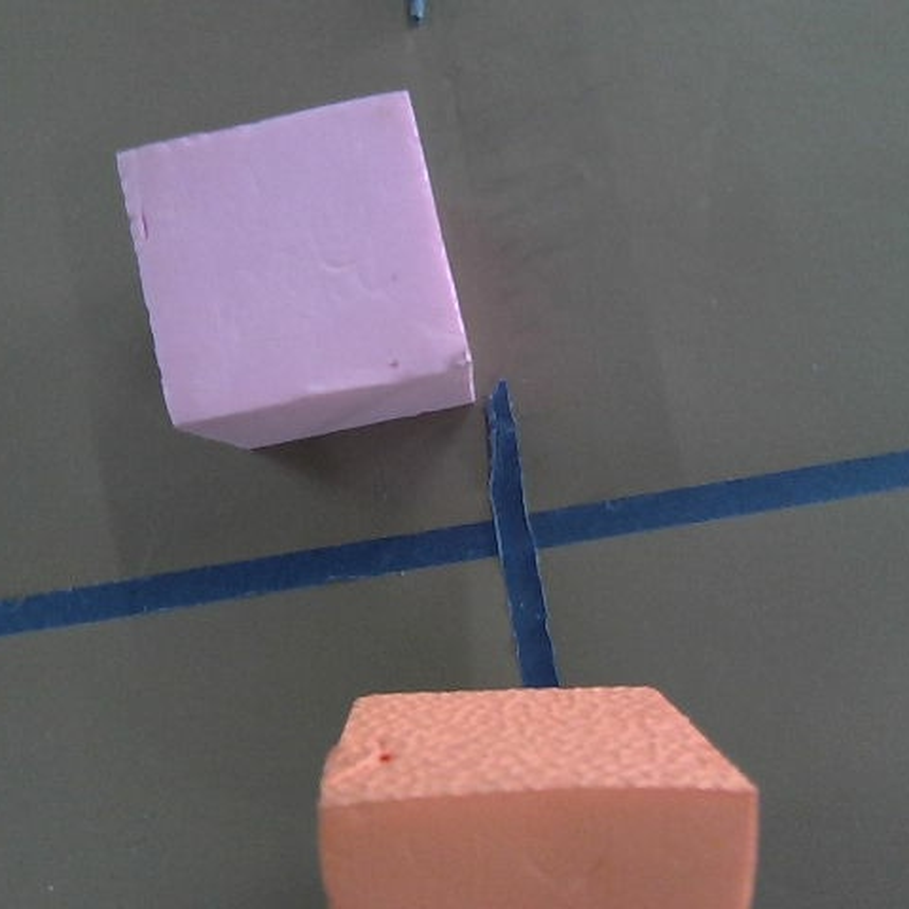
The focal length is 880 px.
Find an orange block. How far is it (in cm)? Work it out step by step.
Pixel: (527, 796)
Opposite edges: (320, 798), (756, 798)
Size in pixels = 756 − 320 = 436 px
True size ≈ 5.2 cm
Distance from the camera = focal length × true size ÷ size in pixels = 880 × 5.2 ÷ 436 = 10.5 cm
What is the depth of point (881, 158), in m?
0.237
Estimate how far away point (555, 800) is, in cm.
10.6
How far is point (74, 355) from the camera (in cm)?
23.5
